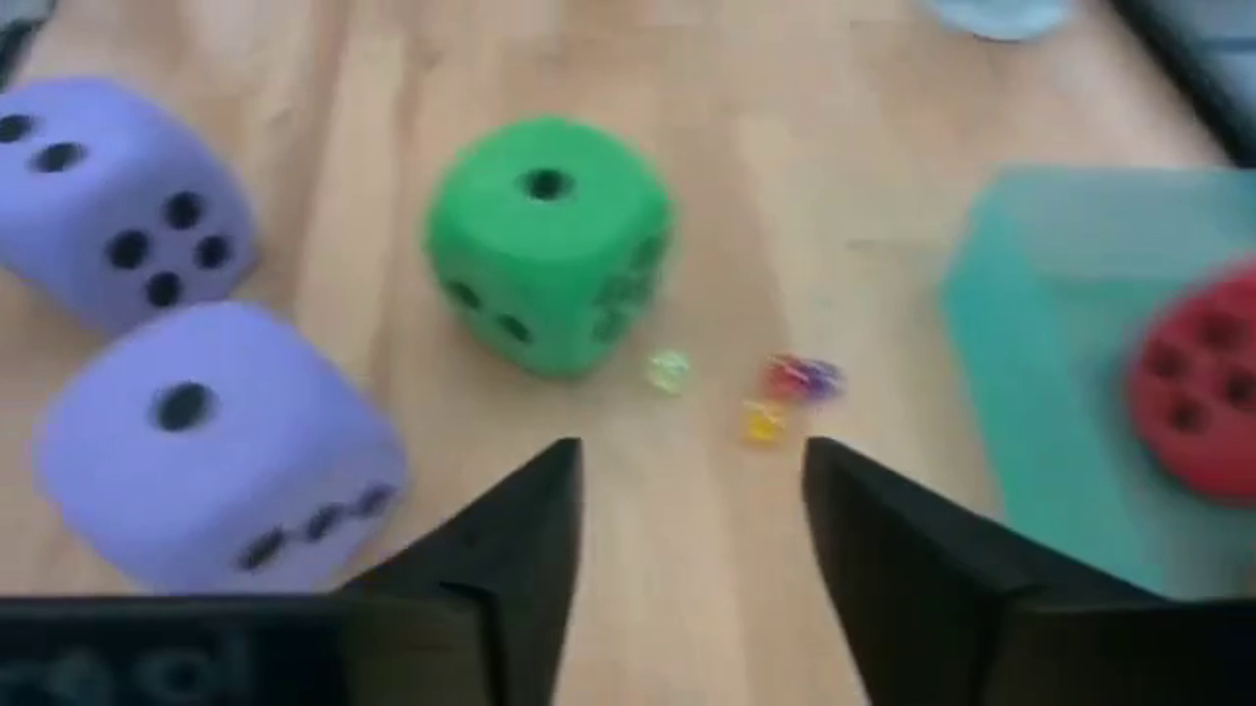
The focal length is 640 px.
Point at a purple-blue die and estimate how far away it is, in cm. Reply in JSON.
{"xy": [220, 457], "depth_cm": 18.2}
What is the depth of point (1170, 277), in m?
0.341
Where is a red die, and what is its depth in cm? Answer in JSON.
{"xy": [1192, 369], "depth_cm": 27.1}
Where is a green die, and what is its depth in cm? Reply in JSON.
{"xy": [546, 246], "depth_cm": 23.1}
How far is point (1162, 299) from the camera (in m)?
0.333
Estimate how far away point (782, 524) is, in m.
0.265
